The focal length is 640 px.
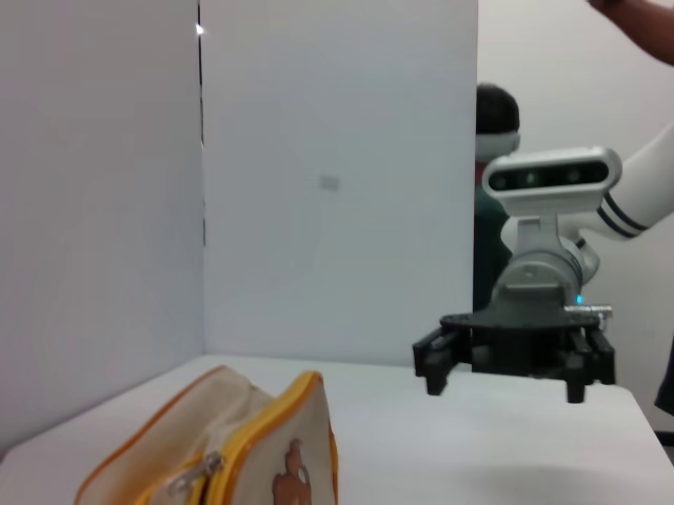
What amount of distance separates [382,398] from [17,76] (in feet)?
1.703

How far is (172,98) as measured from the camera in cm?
88.2

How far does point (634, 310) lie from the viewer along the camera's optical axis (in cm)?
183.8

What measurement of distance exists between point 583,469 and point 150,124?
638 millimetres

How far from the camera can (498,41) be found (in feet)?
6.091

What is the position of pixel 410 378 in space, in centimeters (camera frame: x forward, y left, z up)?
(84.8, -10.6, -16.3)

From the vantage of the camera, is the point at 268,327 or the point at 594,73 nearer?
the point at 268,327

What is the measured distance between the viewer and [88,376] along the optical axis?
2.400 ft

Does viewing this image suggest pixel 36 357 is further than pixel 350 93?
No

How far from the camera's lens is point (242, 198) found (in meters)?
0.955

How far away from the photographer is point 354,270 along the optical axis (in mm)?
920

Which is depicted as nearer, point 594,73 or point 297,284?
point 297,284

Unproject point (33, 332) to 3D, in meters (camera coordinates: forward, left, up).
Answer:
(0.649, 0.297, -0.078)

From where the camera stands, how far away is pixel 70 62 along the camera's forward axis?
0.692 meters

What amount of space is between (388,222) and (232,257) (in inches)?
9.62

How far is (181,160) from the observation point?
35.93 inches

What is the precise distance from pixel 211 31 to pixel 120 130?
0.827 feet
